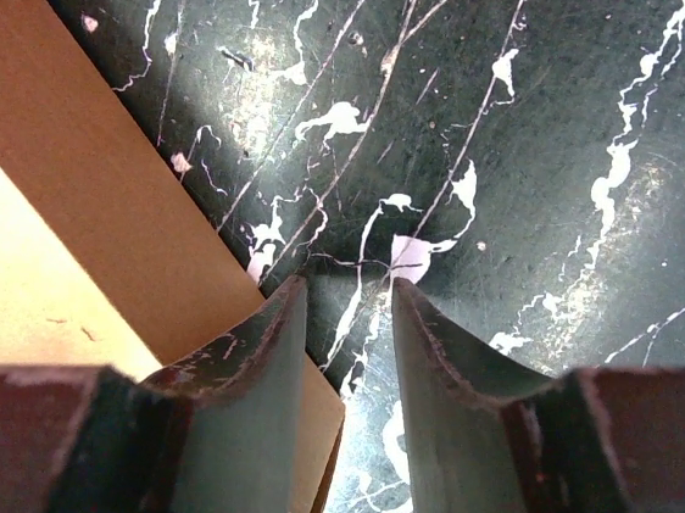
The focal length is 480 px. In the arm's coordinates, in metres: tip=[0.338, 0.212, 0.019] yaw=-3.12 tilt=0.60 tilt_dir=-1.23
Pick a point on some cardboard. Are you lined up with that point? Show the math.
Cardboard: at (95, 263)
Spot straight below the gripper: (356, 280)
Error right in the image ≈ -0.051 m
Error up in the image ≈ 0.022 m
Image right, in the arm's axes = (cos(yaw), sin(yaw)) = (cos(-3.12), sin(-3.12)) = (-1.000, -0.022)
Image up, in the arm's axes = (-sin(yaw), cos(yaw)) = (0.022, -1.000)
Move = error right × image right + error up × image up = -0.051 × (-1.000, -0.022) + 0.022 × (0.022, -1.000) = (0.051, -0.021) m
Goal = tip + move = (0.338, 0.212) + (0.051, -0.021) = (0.389, 0.191) m
Distance to move = √(0.051² + (-0.021)²) = 0.055 m
Lined up (within 0.02 m)? 0.055 ≥ 0.02, so no
